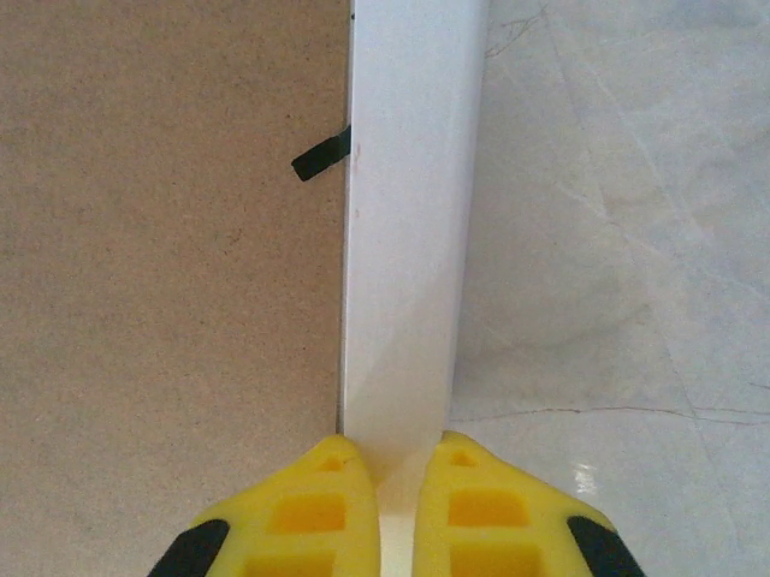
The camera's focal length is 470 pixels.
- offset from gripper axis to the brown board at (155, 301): 6 cm left / 2 cm up
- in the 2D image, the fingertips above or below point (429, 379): below
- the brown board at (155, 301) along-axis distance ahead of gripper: 3 cm
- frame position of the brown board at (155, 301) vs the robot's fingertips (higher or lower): higher
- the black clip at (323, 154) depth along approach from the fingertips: 3 cm
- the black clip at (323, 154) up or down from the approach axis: up
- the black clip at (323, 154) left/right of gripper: left
